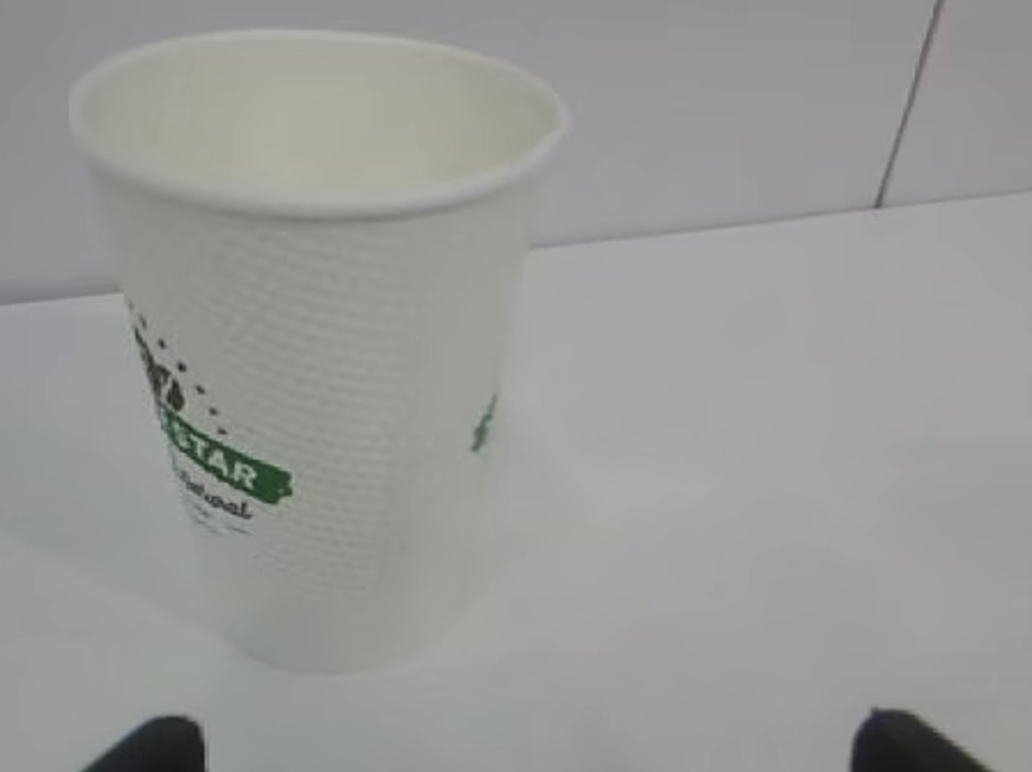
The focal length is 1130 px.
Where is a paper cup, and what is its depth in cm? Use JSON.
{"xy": [368, 274], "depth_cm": 18.1}
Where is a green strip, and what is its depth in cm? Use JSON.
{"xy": [263, 481], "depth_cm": 21.0}
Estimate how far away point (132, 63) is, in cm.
20.8
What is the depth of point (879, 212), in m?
0.503
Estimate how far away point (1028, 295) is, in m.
0.447
